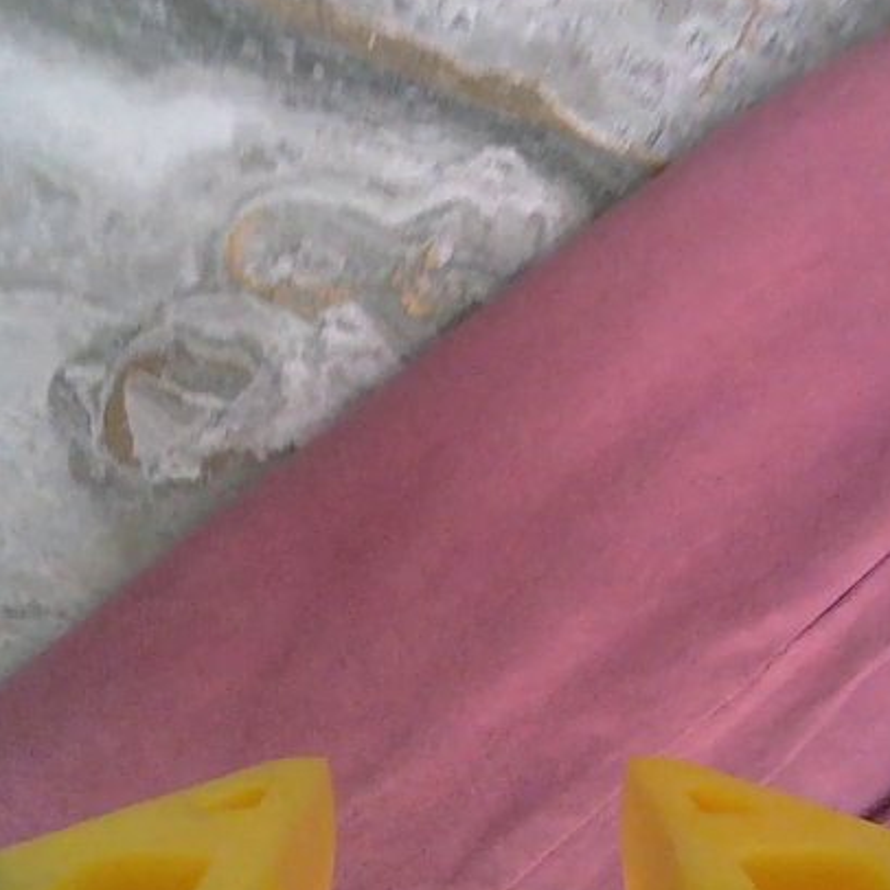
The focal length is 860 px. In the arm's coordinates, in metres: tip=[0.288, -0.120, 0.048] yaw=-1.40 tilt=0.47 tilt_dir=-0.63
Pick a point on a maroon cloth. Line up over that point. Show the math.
Maroon cloth: at (772, 489)
Going straight down, the gripper lands at: (393, 691)
Gap right in the image ≈ 0.064 m
Gap up in the image ≈ 0.026 m
Image right, in the arm's axes = (cos(yaw), sin(yaw)) = (cos(-1.40), sin(-1.40)) = (0.170, -0.985)
Image up, in the arm's axes = (-sin(yaw), cos(yaw)) = (0.985, 0.170)
Move = gap right * image right + gap up * image up = 0.064 * (0.170, -0.985) + 0.026 * (0.985, 0.170) = (0.036, -0.059) m
Target = tip + move = (0.288, -0.120) + (0.036, -0.059) = (0.324, -0.179) m
Distance to move = sqrt(0.036^2 + (-0.059)^2) = 0.069 m
Already lined up (within 0.02 m)? 0.069 >= 0.02, so no
